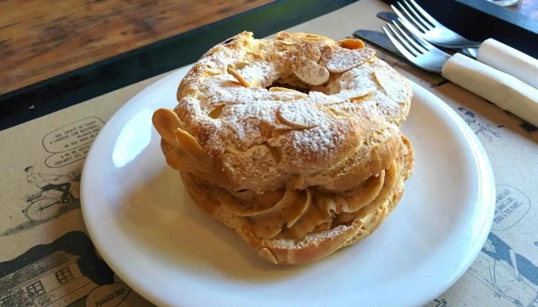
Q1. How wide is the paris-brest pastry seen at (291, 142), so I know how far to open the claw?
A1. ~11.2 centimetres

